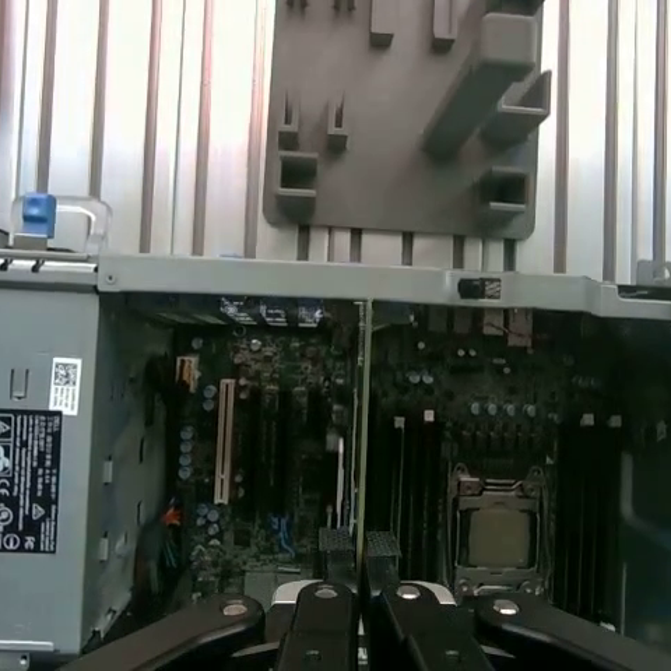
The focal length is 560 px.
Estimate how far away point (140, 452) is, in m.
0.33
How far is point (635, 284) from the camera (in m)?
0.27
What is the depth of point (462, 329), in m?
0.39
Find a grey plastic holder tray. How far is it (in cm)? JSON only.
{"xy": [411, 104], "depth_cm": 42.0}
